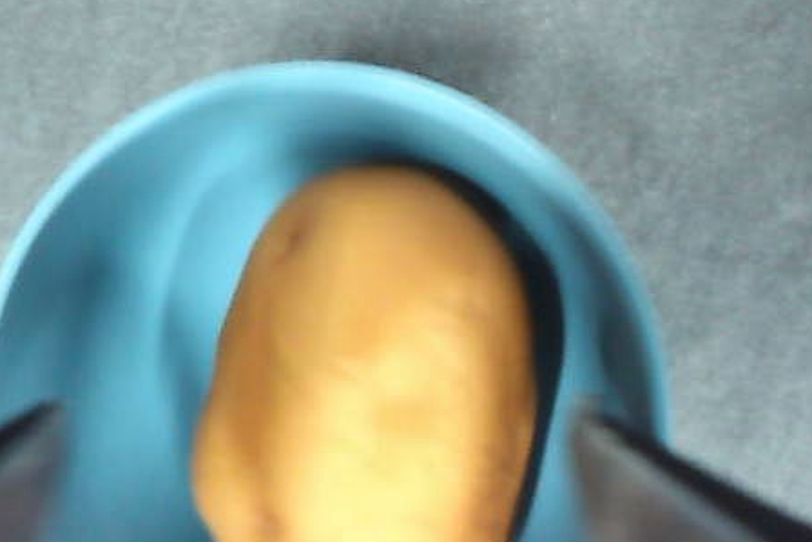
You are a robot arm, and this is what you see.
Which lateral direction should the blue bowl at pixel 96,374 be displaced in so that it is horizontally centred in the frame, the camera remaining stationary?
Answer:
right
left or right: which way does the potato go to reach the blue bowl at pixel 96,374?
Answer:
left
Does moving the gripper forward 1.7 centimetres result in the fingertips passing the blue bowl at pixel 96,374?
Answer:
no
